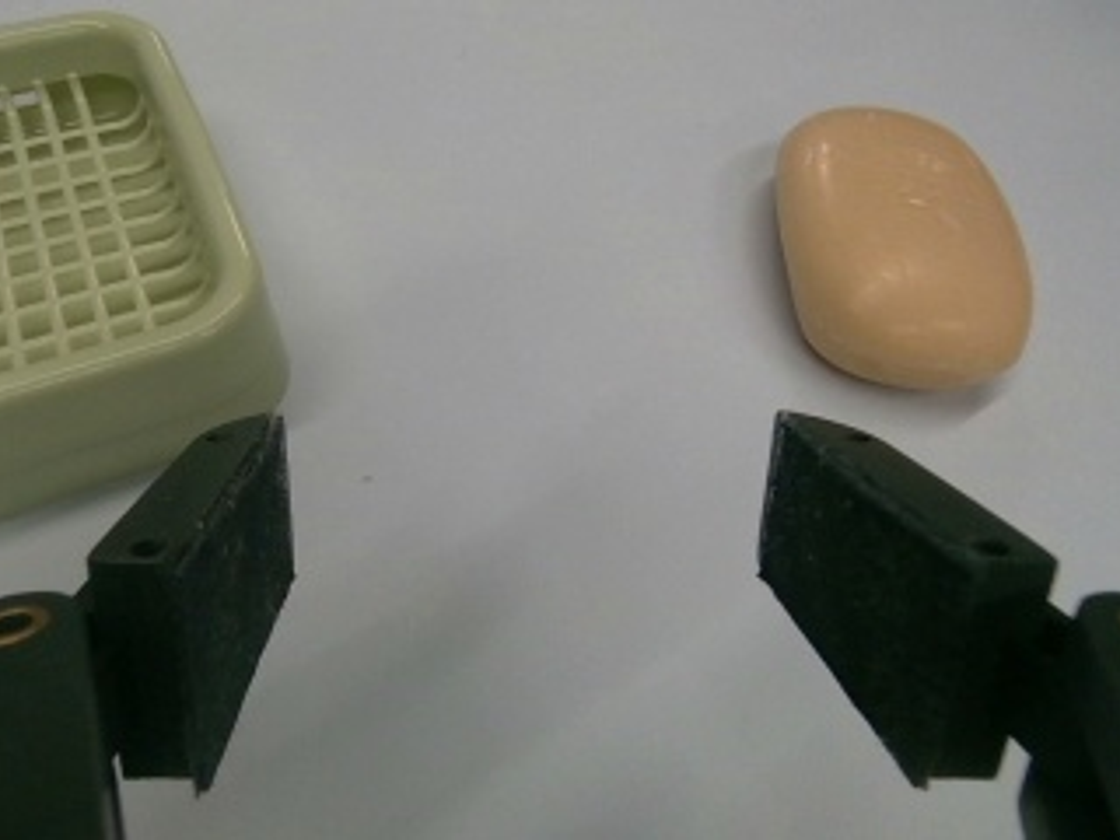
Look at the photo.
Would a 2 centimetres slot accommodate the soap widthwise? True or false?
false

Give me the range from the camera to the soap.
17.6 centimetres

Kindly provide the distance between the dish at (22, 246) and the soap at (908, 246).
20.4 centimetres

